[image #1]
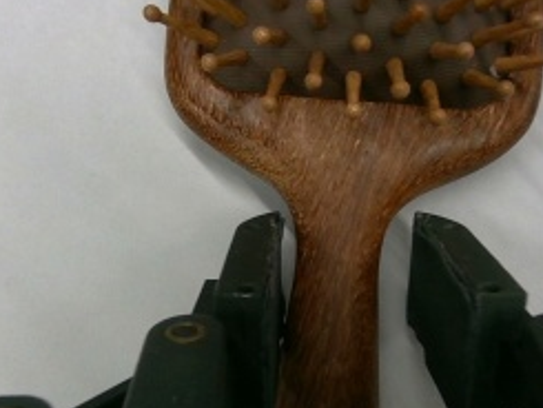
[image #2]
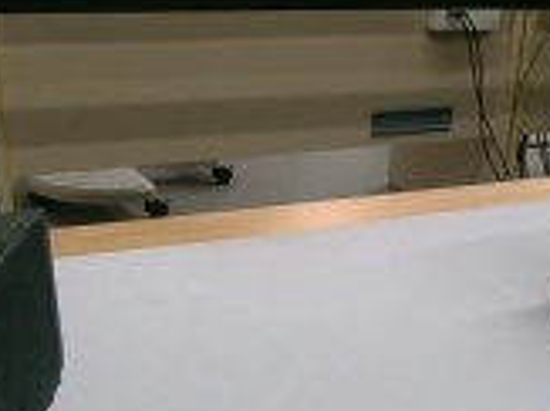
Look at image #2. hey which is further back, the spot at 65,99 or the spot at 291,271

The more distant is the spot at 65,99.

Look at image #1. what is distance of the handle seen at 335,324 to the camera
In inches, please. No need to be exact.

Close to 3 in.

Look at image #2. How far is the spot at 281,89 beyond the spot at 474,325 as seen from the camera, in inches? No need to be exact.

47 in farther.

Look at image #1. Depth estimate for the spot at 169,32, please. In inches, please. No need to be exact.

About 4 in.

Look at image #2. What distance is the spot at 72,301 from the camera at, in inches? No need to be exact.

16 in or so.

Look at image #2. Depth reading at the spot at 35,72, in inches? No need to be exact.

55 in or so.

